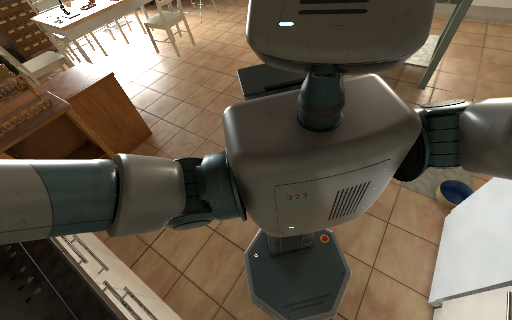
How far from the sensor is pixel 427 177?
1740mm

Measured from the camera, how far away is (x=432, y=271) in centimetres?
136.3

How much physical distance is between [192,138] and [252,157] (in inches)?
82.70

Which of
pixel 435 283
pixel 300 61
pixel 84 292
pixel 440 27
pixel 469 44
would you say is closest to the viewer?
pixel 300 61

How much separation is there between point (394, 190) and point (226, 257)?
4.362 feet

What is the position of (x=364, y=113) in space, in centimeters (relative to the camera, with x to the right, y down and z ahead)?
(16.4, -7.0, 34.3)

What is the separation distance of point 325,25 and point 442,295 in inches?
60.02

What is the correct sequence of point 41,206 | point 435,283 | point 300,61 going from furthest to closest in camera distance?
point 435,283, point 41,206, point 300,61

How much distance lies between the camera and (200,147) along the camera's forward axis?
2.216 meters

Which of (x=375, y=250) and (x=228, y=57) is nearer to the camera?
(x=375, y=250)

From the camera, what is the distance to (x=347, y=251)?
4.875 ft

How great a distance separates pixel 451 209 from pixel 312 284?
116.8 centimetres

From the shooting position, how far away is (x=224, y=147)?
2.180 m

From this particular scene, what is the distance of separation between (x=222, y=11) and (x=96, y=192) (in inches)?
198.57

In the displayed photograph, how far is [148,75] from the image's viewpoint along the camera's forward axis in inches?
125.65

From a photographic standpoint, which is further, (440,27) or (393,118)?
(440,27)

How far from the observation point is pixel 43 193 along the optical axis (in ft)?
0.787

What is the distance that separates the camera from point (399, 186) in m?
1.725

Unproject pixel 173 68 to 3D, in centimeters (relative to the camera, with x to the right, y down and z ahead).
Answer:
(-117.6, -130.4, 323.2)

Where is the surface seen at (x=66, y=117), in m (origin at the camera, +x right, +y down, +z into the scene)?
(-1.350, -0.303, 1.616)

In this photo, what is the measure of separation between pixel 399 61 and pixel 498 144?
24.0cm

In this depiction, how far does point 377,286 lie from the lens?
1349 millimetres

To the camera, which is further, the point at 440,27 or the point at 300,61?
the point at 440,27
